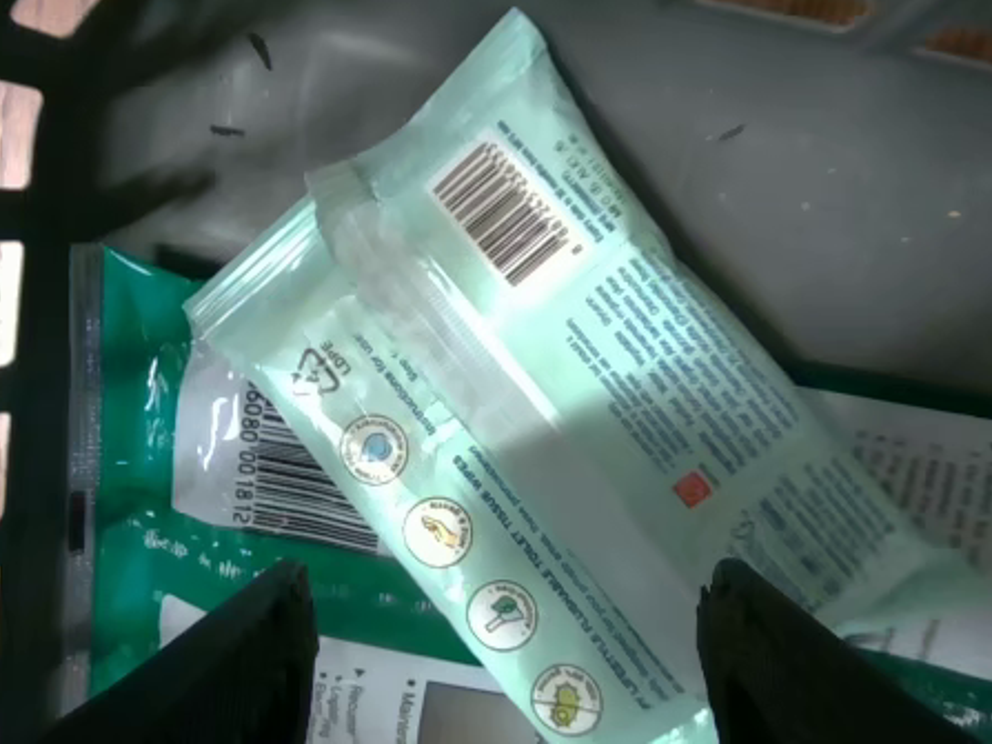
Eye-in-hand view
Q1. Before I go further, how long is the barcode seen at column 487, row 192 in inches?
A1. 0.9

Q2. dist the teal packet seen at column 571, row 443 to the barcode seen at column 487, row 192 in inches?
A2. 1.8

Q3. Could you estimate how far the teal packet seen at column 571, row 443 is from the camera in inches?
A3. 5.0

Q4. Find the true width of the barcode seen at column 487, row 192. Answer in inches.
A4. 0.6

